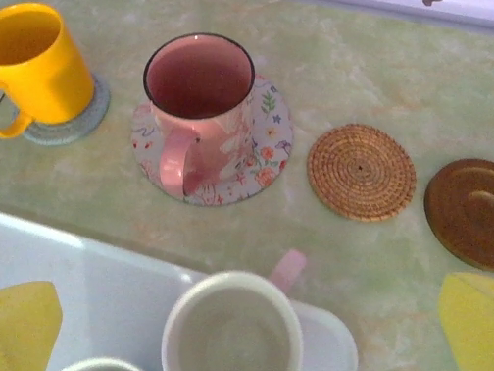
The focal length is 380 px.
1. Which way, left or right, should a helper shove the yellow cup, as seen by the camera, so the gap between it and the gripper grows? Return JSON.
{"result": "left"}
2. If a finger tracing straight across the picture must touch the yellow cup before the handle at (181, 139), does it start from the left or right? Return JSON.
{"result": "left"}
